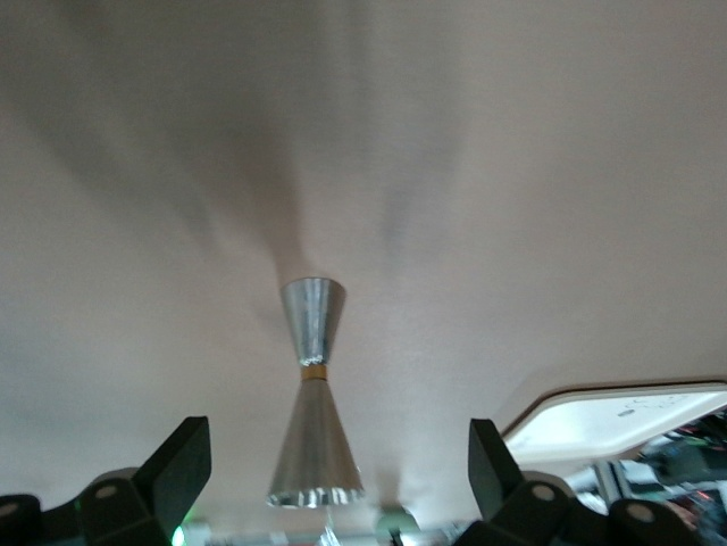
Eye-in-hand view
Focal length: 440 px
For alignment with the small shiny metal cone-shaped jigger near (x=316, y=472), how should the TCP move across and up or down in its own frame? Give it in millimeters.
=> left: 13 mm / down: 29 mm
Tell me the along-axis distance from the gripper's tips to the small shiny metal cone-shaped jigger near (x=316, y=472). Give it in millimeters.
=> about 32 mm
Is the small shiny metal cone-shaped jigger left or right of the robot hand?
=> left
